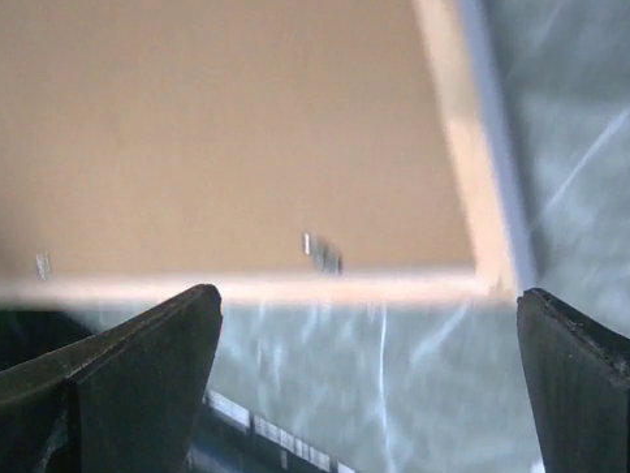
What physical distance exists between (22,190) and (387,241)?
290 mm

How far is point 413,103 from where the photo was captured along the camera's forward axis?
222 mm

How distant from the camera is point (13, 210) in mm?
442

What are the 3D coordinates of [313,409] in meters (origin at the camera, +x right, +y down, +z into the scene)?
(0.000, 0.103, 0.341)

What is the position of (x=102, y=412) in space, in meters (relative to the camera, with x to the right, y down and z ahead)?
(-0.033, 0.028, 0.094)

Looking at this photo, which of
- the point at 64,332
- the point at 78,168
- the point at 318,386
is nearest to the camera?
the point at 318,386

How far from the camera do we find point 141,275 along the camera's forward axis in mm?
380

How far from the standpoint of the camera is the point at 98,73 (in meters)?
0.32

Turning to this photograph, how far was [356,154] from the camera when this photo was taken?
24.8 centimetres

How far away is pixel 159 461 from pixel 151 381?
17 millimetres

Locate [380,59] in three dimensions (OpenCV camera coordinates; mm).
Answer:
(27, -71, 223)

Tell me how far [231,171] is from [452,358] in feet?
0.47

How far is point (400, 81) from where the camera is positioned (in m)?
0.22

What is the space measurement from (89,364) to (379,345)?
0.680ft

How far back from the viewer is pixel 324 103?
0.25 meters

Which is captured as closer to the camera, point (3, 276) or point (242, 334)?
point (242, 334)

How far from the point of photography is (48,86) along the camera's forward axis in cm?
35.5

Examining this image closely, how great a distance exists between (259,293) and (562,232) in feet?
0.57

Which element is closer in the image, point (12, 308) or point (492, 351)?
point (492, 351)

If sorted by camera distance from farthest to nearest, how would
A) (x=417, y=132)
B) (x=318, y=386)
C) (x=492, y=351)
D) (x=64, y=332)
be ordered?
(x=64, y=332), (x=318, y=386), (x=492, y=351), (x=417, y=132)

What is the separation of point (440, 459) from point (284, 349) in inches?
4.17

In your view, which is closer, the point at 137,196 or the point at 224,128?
the point at 224,128

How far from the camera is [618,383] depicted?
0.257 feet
